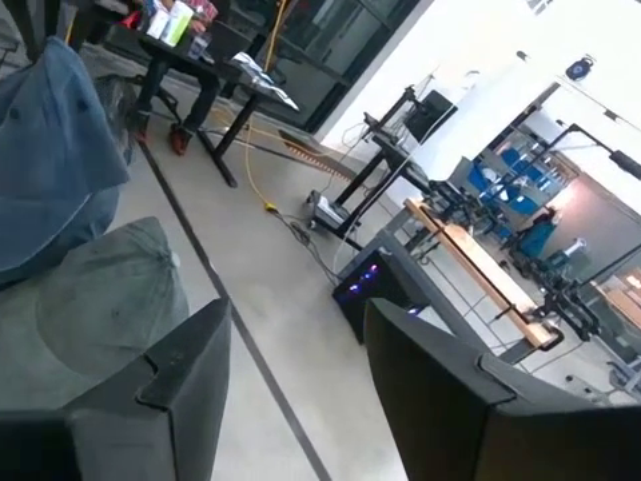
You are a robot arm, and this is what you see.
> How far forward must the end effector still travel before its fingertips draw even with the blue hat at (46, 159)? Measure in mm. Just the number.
325
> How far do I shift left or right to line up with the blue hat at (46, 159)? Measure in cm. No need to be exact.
22 left
